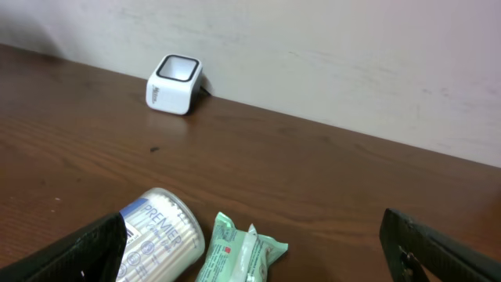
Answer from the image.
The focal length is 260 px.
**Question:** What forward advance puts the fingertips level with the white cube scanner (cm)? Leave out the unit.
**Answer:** 40.8

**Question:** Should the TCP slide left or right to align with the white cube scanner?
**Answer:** left

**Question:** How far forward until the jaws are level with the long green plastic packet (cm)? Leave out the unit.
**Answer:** 10.0

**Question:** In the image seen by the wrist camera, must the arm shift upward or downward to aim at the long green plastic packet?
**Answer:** down

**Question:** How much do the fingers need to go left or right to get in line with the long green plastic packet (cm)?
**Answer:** 0.5 left

